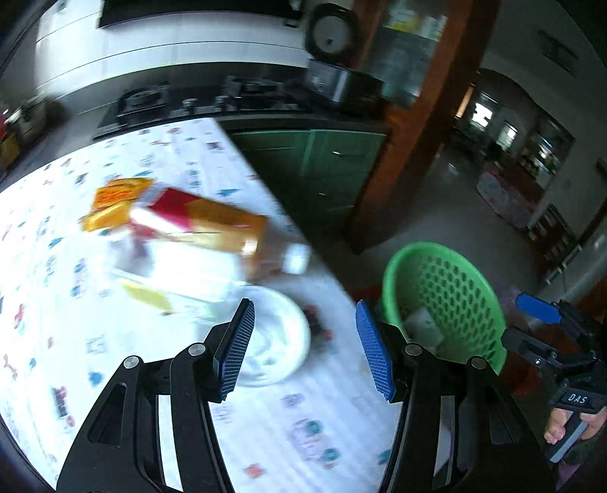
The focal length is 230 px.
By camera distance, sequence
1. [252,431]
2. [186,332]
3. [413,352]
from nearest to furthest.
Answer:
[413,352] < [252,431] < [186,332]

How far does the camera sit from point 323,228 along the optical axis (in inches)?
48.47

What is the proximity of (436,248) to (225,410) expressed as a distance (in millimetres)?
401

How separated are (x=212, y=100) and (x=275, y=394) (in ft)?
2.829

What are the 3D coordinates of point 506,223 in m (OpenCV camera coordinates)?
(3.057, -0.323, 2.565)

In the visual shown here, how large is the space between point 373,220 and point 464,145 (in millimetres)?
4535

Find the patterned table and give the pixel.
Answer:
(77,359)

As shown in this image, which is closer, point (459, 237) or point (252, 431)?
point (252, 431)

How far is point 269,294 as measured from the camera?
0.210 metres

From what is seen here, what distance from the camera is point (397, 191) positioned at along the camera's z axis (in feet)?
3.565

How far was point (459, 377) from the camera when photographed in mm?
62

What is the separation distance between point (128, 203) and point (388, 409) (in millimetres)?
354

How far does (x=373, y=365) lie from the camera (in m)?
0.085

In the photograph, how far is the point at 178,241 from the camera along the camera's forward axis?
0.188 m

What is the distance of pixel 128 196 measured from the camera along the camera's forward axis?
0.222 meters

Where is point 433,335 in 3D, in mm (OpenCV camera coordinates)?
(265, 188, 409)

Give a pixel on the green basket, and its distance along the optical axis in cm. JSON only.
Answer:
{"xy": [447, 280], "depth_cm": 40.9}

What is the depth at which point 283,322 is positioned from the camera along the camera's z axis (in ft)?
0.692

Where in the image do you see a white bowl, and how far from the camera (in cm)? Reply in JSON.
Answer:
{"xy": [280, 341], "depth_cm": 20.1}

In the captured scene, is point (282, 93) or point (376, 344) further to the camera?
point (282, 93)
